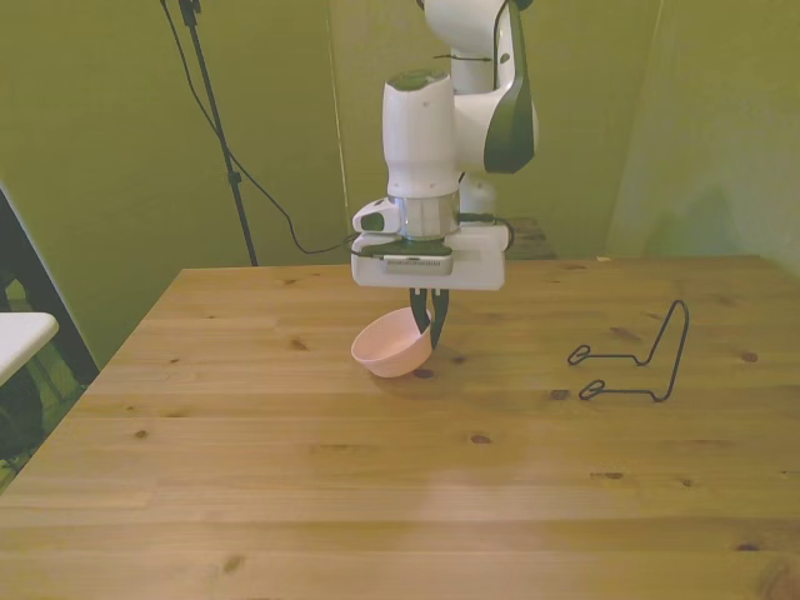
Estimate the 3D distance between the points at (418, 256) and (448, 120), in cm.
16.6
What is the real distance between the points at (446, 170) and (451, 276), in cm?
13.2
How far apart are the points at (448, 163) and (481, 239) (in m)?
0.098
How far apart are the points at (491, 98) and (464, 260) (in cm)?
19.6
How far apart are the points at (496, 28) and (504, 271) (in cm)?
32.7
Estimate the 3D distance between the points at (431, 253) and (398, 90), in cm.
19.2
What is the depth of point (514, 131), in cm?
57.7
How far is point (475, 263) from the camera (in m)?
0.605
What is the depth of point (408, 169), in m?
0.555
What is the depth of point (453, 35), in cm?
70.9
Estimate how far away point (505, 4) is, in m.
0.657
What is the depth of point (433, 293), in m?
0.644
